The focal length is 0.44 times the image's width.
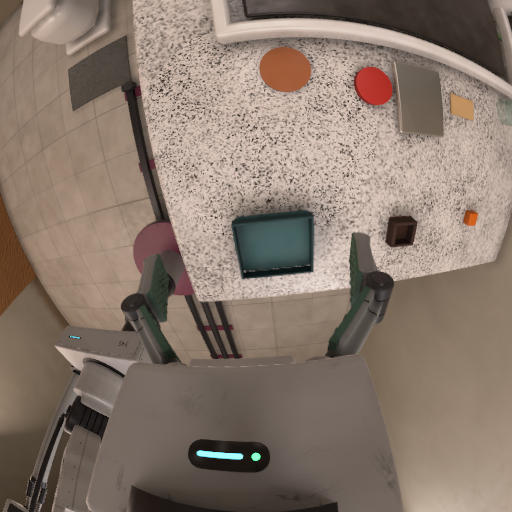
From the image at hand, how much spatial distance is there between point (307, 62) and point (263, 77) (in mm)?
65

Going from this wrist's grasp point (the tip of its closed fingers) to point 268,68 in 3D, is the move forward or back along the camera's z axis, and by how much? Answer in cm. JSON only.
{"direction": "forward", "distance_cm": 6.5}

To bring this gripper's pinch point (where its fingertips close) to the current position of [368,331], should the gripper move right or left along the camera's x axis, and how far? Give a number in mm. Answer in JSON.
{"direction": "right", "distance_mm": 50}

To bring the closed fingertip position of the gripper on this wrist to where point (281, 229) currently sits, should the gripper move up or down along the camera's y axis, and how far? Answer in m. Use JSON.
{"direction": "up", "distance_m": 0.041}

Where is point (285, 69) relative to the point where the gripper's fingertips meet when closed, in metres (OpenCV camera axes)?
(0.040, -0.249, 0.065)

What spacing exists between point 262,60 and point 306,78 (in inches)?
2.52

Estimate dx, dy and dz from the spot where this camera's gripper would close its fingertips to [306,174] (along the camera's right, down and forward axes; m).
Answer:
(0.075, -0.120, 0.149)

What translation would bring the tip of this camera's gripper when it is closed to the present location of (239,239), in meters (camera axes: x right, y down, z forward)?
(-0.025, -0.027, 0.192)

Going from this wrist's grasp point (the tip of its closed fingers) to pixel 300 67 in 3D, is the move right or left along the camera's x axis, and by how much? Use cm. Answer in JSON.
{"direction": "right", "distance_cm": 6.1}

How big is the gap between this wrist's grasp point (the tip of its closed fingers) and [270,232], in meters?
0.189

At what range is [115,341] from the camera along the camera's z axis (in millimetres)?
509

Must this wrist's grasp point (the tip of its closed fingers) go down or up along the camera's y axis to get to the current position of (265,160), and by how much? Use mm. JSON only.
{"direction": "up", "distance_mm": 136}

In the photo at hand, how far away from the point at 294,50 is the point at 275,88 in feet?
0.218

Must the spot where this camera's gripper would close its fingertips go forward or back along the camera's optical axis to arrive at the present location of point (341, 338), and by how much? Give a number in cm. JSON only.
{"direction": "back", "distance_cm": 8.2}

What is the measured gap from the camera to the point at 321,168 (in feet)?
0.989

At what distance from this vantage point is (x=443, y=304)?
0.641 metres

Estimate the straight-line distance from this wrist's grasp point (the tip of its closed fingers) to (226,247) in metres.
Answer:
0.222

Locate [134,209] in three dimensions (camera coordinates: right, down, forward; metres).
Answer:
(-0.767, -0.294, 1.250)

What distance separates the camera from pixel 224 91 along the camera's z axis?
24.5cm

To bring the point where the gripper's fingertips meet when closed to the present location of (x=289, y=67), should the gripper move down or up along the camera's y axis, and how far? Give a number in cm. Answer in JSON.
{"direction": "up", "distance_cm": 25.2}
